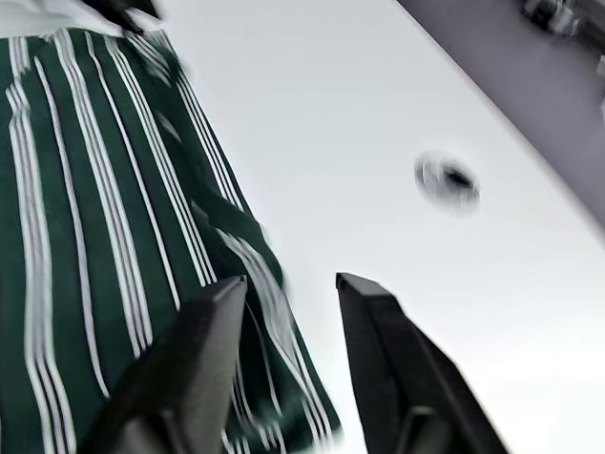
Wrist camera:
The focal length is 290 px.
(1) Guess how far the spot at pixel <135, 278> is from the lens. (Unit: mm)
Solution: Estimated at 157 mm.
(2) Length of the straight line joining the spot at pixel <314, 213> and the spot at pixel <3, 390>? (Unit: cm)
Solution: Close to 19.0 cm.
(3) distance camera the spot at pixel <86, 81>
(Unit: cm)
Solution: Maybe 22.2 cm.
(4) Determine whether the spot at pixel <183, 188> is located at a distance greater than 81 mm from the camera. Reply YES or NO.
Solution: YES.
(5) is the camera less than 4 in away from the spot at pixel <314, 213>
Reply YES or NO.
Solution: NO.
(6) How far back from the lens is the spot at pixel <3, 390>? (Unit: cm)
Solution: The depth is 12.3 cm.
